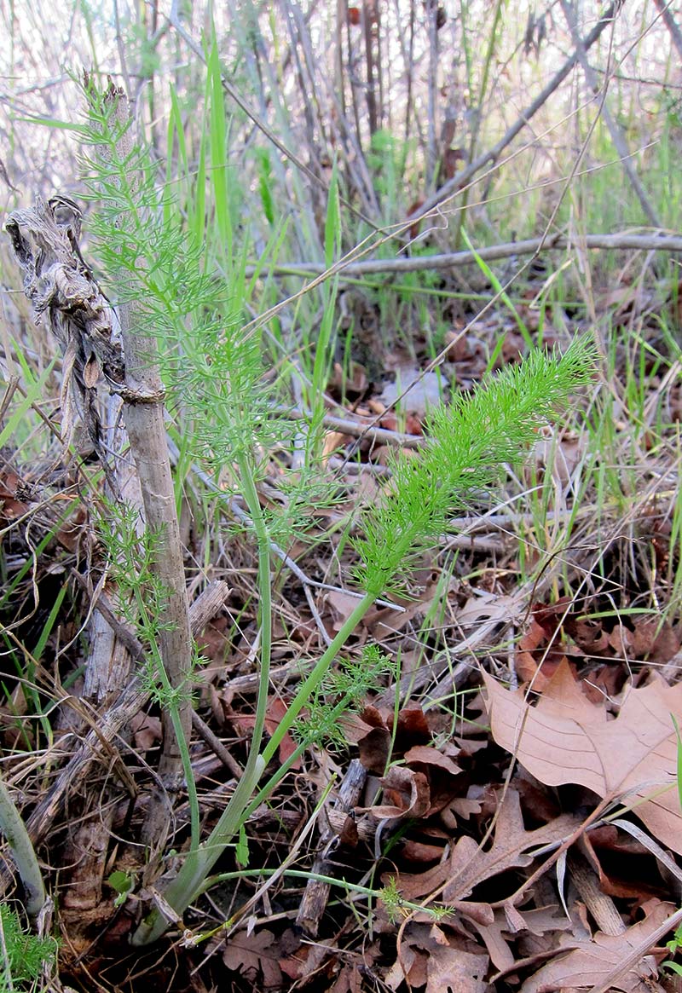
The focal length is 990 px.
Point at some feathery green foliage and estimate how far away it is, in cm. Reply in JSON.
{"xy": [464, 458], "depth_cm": 53.9}
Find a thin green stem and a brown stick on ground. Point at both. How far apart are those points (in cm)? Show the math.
Thin green stem: at (252, 768), depth ~ 58.5 cm
Brown stick on ground: at (153, 488), depth ~ 57.8 cm
Gap across the image ~ 17.5 cm
Depth gap = 58.5 - 57.8 = 0.7 cm
Distance = sqrt(gap across the image**2 + depth gap**2) = sqrt(17.5**2 + 0.7**2) = 17.5 cm
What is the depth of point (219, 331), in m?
0.54
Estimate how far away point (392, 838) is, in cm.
67.3
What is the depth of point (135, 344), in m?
0.54
